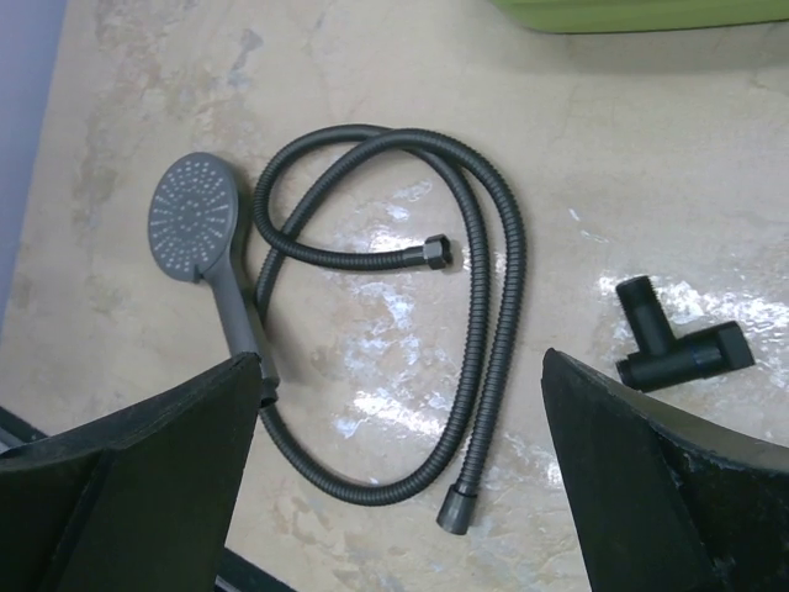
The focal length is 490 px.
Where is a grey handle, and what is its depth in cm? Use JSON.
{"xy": [244, 336], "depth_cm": 37.6}
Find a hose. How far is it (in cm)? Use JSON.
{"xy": [450, 157], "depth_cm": 33.2}
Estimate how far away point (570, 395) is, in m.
0.123
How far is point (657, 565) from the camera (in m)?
0.081
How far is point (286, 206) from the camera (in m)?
0.419
